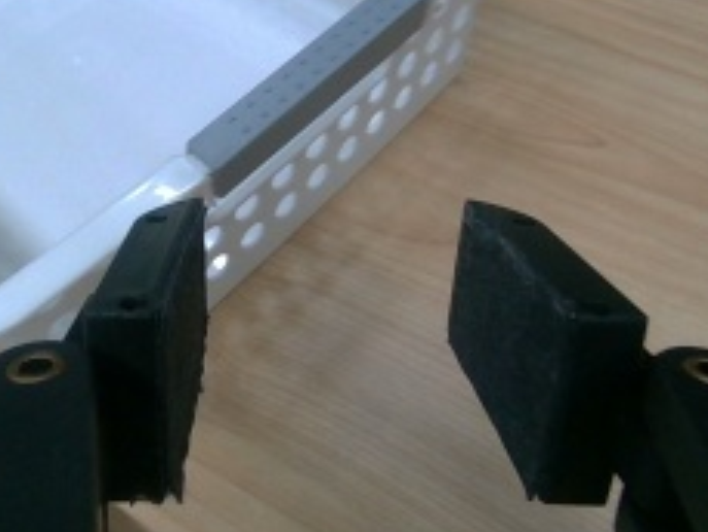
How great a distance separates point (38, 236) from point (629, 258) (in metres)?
0.201

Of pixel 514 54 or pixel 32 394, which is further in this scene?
pixel 514 54

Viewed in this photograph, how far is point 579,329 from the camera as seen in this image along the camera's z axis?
77 mm

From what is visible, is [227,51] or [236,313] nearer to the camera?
[236,313]

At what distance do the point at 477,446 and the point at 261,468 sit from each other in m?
0.061

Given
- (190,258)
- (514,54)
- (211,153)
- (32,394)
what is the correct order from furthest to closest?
(514,54), (211,153), (190,258), (32,394)

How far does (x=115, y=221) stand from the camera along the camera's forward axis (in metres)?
0.127

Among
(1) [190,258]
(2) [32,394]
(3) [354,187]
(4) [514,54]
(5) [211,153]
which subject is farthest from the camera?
(4) [514,54]

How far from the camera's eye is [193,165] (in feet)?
0.474

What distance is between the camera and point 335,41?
163mm

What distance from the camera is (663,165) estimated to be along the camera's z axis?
0.807 ft

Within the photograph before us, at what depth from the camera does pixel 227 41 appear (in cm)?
28.2

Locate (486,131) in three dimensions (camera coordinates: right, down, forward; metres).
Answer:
(0.048, -0.050, 0.254)

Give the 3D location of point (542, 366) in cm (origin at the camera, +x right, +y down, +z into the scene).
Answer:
(2.2, 1.2, 8.3)

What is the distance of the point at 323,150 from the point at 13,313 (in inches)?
4.39

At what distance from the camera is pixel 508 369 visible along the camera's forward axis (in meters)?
0.092

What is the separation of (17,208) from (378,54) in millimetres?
151

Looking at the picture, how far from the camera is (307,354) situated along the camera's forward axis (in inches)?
8.22

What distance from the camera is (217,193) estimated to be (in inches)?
5.99

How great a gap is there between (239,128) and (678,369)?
10.5 cm

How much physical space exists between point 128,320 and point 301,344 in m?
0.140

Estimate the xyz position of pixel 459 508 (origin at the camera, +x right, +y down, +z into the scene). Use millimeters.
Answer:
(27, 64, 187)

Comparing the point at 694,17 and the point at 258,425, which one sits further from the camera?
the point at 694,17
